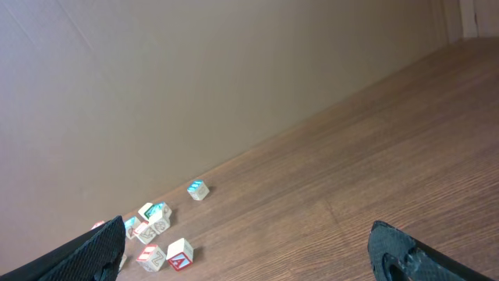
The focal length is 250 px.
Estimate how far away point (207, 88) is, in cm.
58.1
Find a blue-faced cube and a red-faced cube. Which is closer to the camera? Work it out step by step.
Blue-faced cube: at (198, 190), depth ≈ 54.0 cm
Red-faced cube: at (181, 250), depth ≈ 37.7 cm
Depths: 37.7 < 54.0
Answer: red-faced cube
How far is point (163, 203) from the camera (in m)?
0.547
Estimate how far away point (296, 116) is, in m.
0.626
